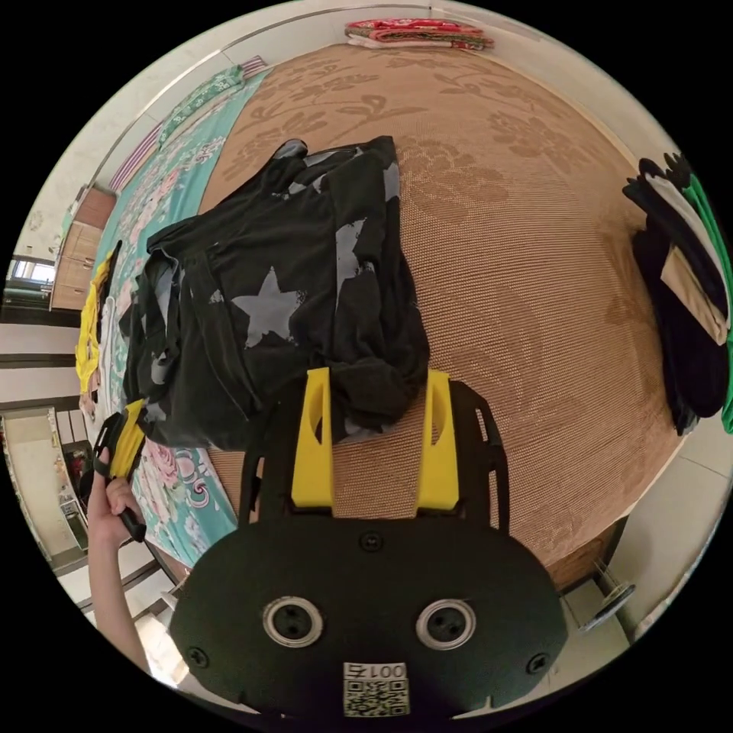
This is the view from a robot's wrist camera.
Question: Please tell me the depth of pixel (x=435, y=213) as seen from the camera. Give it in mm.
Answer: About 160 mm from the camera.

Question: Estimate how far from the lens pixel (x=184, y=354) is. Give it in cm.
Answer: Somewhere near 17 cm.

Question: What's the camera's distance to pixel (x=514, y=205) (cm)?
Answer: The camera is 14 cm from pixel (x=514, y=205).

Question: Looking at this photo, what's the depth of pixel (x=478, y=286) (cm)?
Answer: 16 cm from the camera.

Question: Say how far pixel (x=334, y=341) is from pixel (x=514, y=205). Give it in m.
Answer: I get 0.22 m.

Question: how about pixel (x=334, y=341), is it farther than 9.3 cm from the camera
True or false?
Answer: True.

